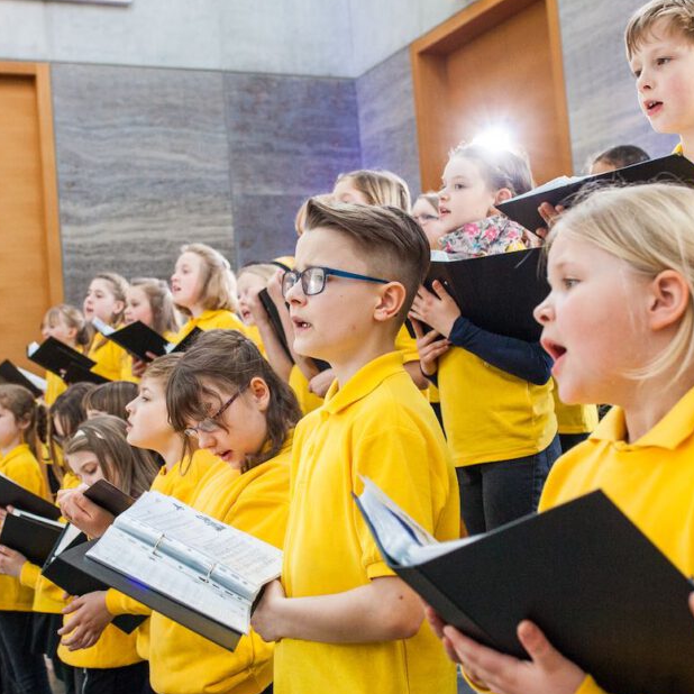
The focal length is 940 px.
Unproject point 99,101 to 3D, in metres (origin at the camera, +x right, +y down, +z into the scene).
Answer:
(-1.80, -1.78, 6.87)

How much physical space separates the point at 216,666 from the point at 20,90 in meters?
5.89

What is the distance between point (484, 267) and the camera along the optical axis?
2.15 metres

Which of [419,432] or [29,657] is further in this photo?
[29,657]

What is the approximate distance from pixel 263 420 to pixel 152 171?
527 cm

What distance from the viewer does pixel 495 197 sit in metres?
2.64

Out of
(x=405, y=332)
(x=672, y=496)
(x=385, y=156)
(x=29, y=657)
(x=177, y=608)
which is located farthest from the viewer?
(x=385, y=156)

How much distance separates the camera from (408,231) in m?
1.72

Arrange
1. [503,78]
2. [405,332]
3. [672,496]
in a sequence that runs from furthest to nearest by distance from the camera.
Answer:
[503,78], [405,332], [672,496]

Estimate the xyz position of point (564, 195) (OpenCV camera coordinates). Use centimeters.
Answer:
(42, -29, 180)

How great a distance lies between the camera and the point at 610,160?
323 cm

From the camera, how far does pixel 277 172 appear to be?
7.33m

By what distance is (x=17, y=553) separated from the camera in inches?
121

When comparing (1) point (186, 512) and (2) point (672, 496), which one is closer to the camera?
(2) point (672, 496)

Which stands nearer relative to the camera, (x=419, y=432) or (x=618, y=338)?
(x=618, y=338)

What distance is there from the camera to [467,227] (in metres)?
2.56

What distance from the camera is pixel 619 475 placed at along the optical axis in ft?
3.49

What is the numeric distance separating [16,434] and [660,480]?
3417mm

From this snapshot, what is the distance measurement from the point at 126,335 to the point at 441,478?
2284 mm

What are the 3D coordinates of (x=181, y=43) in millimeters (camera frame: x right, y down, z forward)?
(-1252, -2296, 7140)

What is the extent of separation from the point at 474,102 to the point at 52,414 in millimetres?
3969

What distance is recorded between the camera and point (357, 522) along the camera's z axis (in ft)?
4.81

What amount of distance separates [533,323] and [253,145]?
17.7 ft
